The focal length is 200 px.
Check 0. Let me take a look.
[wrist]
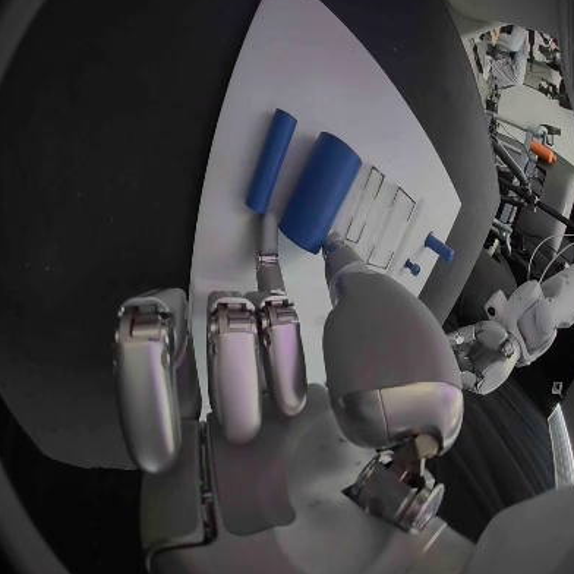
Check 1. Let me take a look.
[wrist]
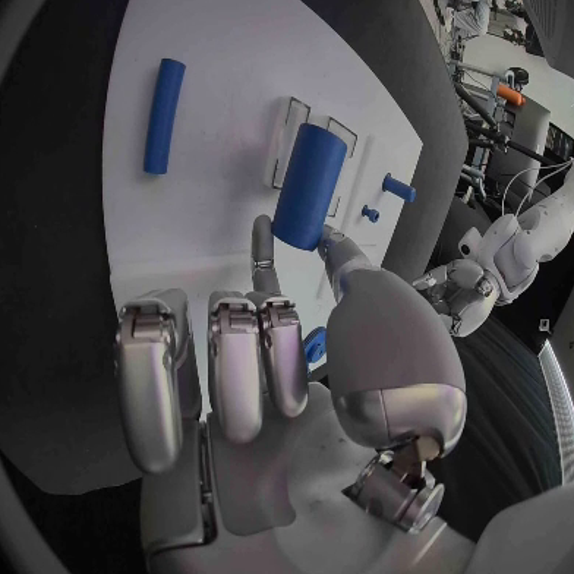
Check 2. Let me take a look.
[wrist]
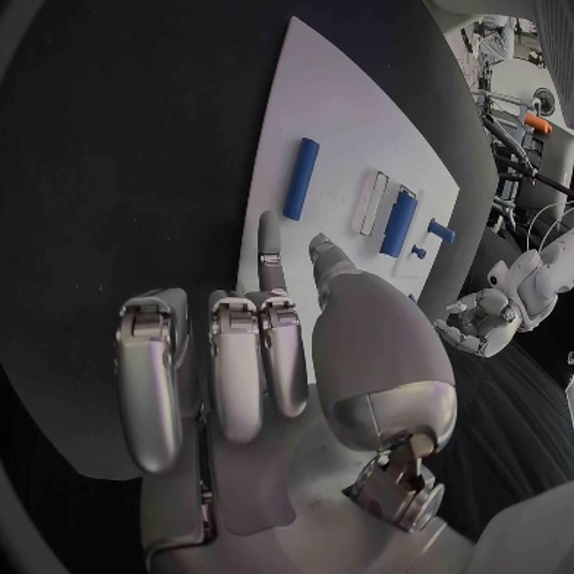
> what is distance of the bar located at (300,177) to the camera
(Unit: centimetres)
roughly 13.5 centimetres
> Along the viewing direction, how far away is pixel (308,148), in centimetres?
roughly 12.8 centimetres
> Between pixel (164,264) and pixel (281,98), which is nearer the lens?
pixel (281,98)
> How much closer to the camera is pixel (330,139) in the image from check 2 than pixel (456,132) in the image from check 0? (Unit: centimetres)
3.0 centimetres
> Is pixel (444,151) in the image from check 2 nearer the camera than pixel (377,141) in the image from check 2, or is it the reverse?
pixel (377,141) in the image from check 2
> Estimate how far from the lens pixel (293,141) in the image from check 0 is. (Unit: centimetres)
roughly 11.8 centimetres
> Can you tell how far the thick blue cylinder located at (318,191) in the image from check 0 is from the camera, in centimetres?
roughly 11.2 centimetres
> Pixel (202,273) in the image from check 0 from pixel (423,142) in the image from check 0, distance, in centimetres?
roughly 24.2 centimetres
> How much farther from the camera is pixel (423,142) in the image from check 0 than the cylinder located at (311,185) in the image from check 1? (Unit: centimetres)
5.0 centimetres
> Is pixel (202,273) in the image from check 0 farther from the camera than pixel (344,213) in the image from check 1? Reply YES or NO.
NO
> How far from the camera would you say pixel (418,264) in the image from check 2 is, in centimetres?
roughly 29.2 centimetres
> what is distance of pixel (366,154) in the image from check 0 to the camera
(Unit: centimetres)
roughly 14.2 centimetres
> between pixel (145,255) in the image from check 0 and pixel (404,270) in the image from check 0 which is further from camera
pixel (404,270) in the image from check 0
